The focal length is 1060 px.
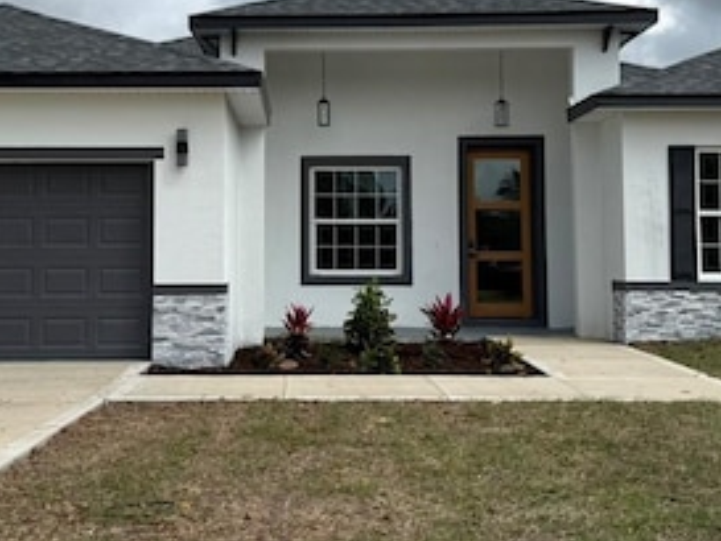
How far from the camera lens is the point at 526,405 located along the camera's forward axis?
909cm

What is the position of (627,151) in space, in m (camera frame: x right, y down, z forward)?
(3.38, -1.54, 13.72)

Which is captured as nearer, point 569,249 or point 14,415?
point 14,415

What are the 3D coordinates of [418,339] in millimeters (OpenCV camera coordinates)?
(744, 874, 14192)

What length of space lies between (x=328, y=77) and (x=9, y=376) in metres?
6.77

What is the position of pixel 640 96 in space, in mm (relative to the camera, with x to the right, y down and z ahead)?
(3469, -2190, 13329)

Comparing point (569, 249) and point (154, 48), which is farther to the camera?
point (569, 249)

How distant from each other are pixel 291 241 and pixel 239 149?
2.18 meters

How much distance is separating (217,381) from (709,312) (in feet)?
21.6

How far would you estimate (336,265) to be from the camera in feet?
50.8

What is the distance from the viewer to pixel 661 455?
710 centimetres

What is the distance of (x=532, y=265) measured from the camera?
15620mm

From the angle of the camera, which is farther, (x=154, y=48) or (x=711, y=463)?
(x=154, y=48)

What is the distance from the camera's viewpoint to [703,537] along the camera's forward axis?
17.2 ft

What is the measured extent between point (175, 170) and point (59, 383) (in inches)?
111

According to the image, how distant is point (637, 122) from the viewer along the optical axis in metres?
13.7

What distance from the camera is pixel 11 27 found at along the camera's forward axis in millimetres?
13364

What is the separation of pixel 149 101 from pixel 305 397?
4168mm

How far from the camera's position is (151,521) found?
5.43 m

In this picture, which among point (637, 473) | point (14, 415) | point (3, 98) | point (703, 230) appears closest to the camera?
point (637, 473)

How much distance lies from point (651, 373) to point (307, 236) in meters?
5.88

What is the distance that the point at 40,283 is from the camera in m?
11.9

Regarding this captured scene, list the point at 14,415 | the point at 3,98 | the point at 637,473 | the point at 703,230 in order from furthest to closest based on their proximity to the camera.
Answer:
the point at 703,230, the point at 3,98, the point at 14,415, the point at 637,473
